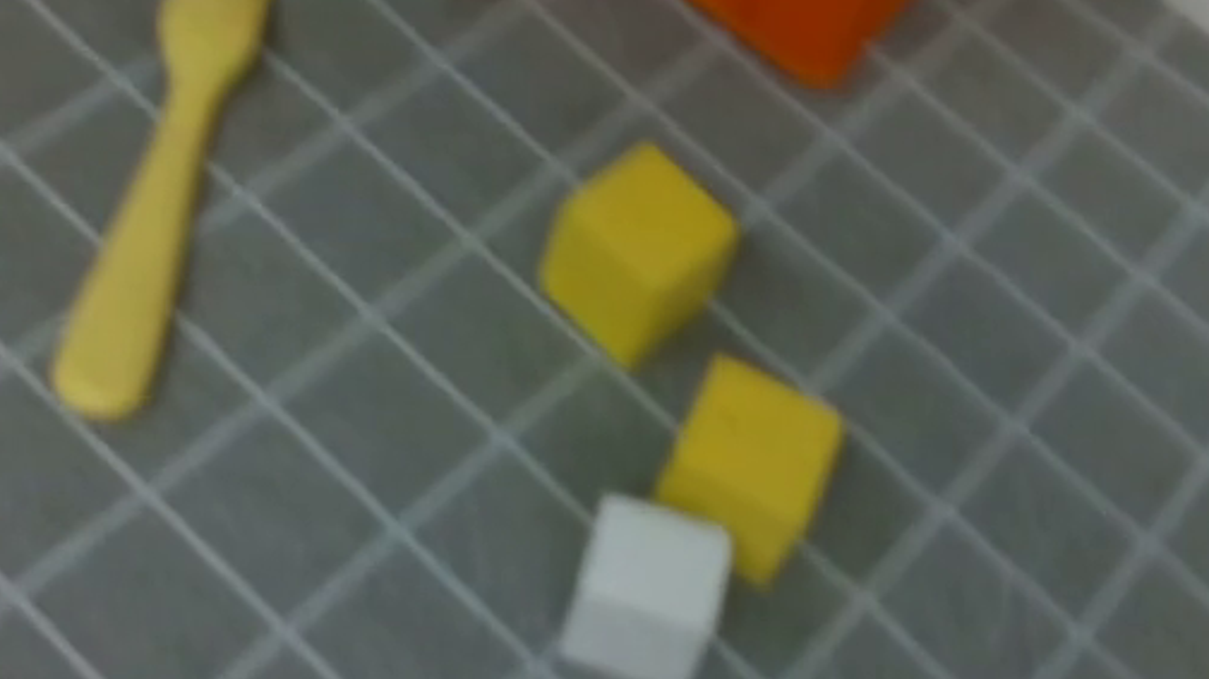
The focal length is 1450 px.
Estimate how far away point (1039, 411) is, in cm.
43.4
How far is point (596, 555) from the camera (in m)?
0.342
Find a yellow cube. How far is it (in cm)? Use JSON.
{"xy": [641, 250], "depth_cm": 38.1}
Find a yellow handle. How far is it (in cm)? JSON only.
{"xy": [118, 327], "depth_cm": 37.1}
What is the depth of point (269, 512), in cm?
36.7
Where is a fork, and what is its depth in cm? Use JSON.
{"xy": [214, 15], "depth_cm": 41.9}
